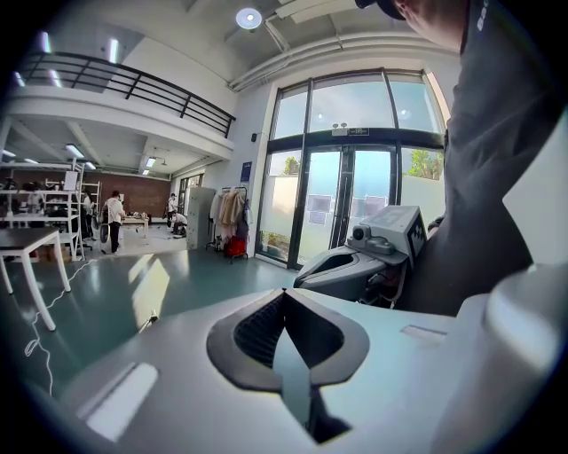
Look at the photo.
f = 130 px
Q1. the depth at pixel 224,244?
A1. Depth: 270 centimetres.

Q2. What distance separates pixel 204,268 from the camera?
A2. About 206 centimetres.

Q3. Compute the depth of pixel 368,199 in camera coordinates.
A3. 188 centimetres, roughly.

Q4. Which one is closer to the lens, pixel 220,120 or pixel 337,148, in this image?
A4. That would be pixel 337,148.

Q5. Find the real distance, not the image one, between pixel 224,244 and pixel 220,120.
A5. It comes to 314 centimetres.

